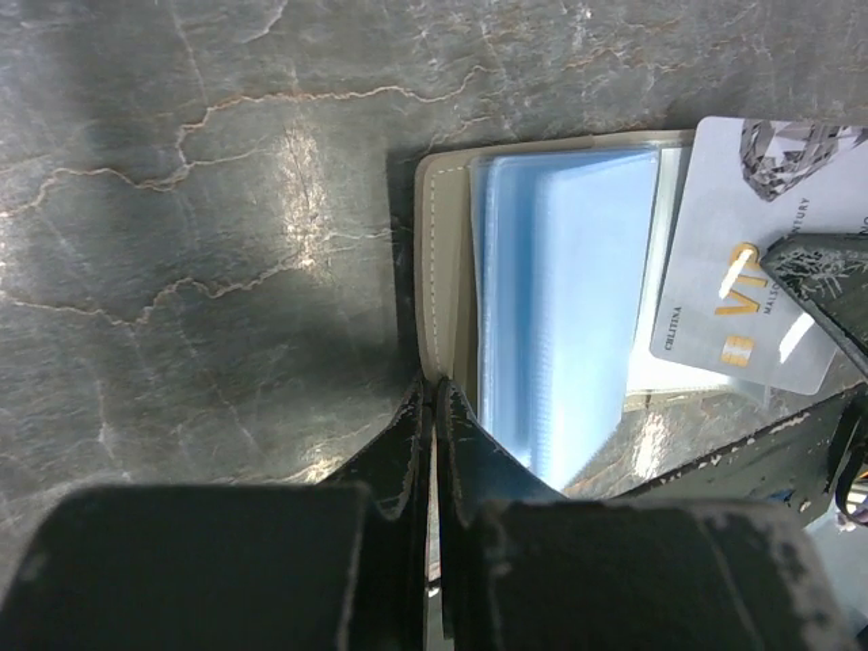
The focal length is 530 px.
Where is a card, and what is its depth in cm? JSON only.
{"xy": [766, 179], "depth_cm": 15.2}
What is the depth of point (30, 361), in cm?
10.1
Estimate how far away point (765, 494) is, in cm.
32.9
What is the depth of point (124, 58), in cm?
9.2
